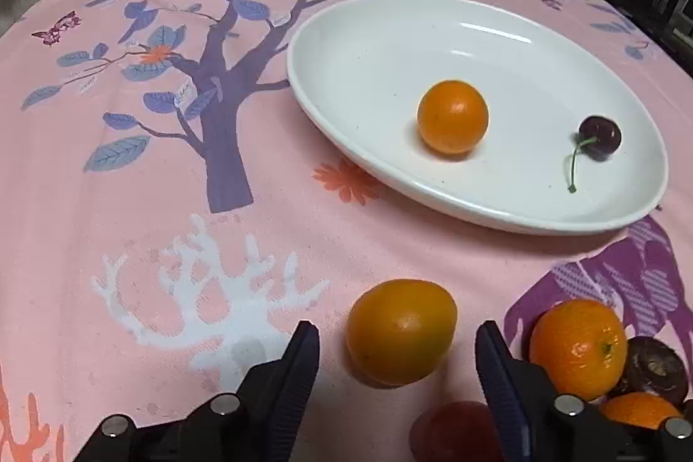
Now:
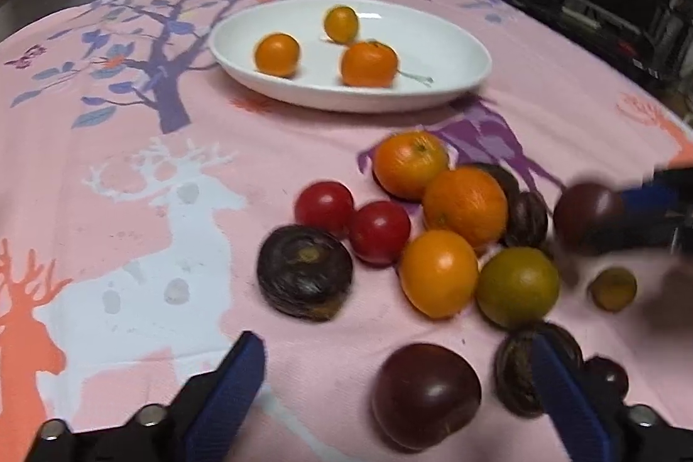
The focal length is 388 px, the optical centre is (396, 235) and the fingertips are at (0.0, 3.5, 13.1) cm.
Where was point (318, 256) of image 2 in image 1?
out of view
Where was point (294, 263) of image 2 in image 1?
out of view
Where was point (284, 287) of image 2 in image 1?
out of view
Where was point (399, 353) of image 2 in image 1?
out of view
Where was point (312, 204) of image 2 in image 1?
[447, 447]
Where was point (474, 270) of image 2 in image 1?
out of view
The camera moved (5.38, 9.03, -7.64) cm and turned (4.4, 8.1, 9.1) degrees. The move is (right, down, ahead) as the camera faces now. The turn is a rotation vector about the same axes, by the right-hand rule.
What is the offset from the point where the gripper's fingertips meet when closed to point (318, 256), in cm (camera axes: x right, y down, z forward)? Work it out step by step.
Same point in image 1: out of view, so can't triangulate
Estimated depth ≈ 16.3 cm
Right of the camera = (x - centre x) · depth / focal length = (318 - 396) · 16.3 / 388 = -3.3 cm
Down from the camera = (y - centre y) · depth / focal length = (256 - 235) · 16.3 / 388 = 0.9 cm
Offset = (right, down, depth) - fingertips = (-3.3, 0.9, 16.3) - (0.0, 3.5, 13.1) = (-3.3, -2.6, 3.2) cm
Is that point where the fingertips would close? no
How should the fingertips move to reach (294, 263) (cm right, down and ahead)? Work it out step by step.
Same point in image 1: out of view, so can't triangulate
Estimated depth ≈ 15.8 cm
Right of the camera ≈ -4.3 cm
Down from the camera ≈ 1.2 cm
Offset = (right, down, depth) - fingertips = (-4.3, 1.2, 15.8) - (0.0, 3.5, 13.1) = (-4.3, -2.3, 2.7) cm
Is that point where the fingertips would close? no
